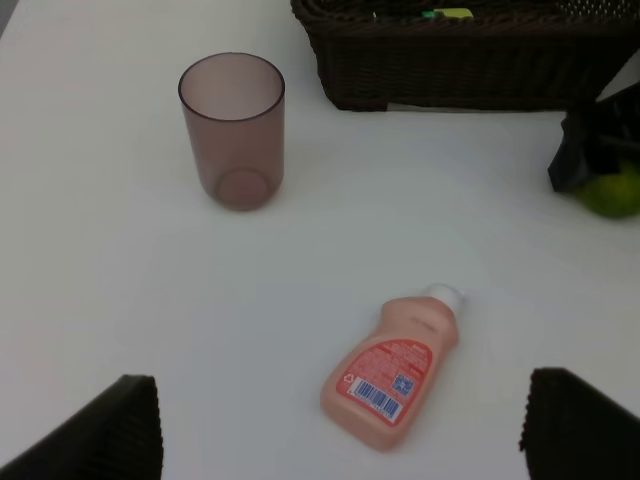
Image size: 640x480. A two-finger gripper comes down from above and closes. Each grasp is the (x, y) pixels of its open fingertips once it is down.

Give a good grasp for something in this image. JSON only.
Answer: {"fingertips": [[352, 331], [451, 390]]}

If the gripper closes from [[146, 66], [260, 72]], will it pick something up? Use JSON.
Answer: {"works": false, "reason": "slips"}

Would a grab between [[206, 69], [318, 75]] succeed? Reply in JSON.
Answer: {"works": false, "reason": "slips"}

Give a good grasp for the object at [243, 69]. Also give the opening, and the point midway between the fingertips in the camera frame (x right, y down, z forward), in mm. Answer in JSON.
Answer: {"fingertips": [[169, 122], [300, 114]], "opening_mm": 90, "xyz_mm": [-62, -87, 421]}

